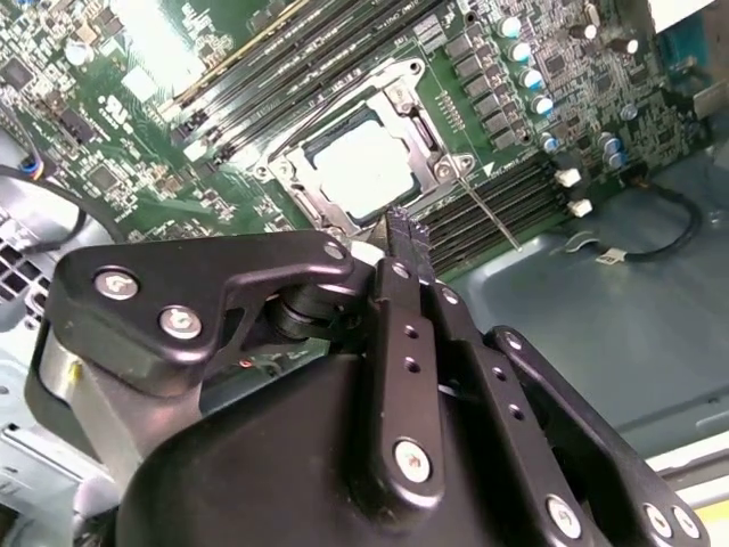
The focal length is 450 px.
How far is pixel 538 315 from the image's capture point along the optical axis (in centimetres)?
22.7

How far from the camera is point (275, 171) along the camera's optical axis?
23.6cm

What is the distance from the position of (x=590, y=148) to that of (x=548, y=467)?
212 mm

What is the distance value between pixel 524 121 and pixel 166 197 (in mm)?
195

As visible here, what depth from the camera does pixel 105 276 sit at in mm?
71

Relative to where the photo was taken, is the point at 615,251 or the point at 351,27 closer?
the point at 351,27

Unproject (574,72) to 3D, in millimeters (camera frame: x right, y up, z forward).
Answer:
(103, 96, 217)

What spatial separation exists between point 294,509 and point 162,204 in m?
0.230

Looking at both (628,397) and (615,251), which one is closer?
(628,397)

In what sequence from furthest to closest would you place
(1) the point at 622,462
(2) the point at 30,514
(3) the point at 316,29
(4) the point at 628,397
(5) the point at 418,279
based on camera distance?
(2) the point at 30,514
(3) the point at 316,29
(4) the point at 628,397
(5) the point at 418,279
(1) the point at 622,462

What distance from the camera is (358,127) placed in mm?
223

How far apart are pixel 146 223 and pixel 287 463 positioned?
0.762ft

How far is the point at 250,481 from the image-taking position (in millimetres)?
57

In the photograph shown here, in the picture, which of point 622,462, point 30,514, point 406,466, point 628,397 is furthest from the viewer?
point 30,514

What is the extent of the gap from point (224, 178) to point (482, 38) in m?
0.146

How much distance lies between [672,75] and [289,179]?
19.6 cm

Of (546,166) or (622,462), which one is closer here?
(622,462)

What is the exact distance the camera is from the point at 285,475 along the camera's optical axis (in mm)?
60

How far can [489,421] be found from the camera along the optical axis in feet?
0.261

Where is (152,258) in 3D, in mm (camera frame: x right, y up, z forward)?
(-37, 2, 79)

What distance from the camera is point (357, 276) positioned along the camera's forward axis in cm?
11.6

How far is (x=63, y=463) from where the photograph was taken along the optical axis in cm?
24.4

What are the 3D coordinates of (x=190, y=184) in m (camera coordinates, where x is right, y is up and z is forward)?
(-0.093, 0.047, 0.245)
